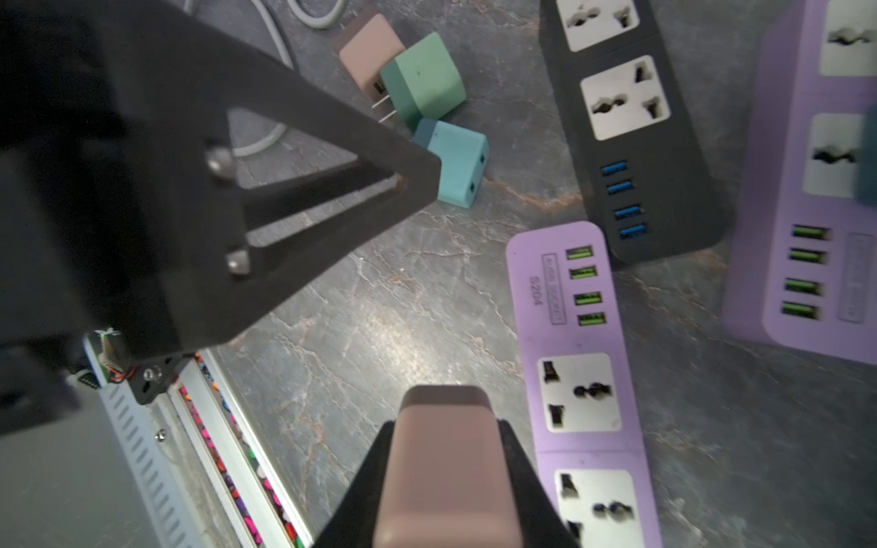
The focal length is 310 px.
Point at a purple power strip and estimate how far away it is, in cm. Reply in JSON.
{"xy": [573, 358], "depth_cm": 15.2}
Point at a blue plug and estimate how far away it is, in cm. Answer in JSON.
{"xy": [458, 145], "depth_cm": 18.6}
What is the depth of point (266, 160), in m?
0.27
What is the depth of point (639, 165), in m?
0.15
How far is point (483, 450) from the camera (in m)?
0.07
